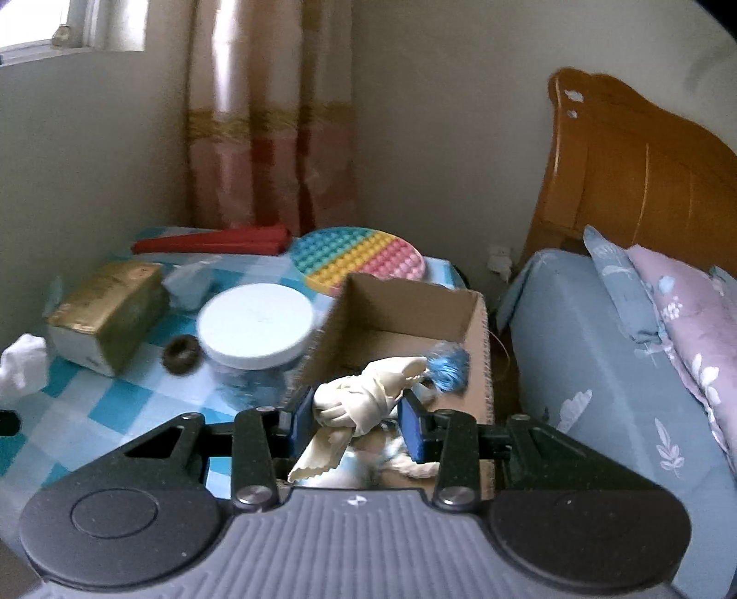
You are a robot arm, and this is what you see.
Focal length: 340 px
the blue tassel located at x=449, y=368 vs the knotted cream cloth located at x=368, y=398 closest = knotted cream cloth
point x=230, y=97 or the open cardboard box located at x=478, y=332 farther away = point x=230, y=97
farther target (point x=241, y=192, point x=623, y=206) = point x=623, y=206
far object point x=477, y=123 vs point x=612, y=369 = point x=477, y=123
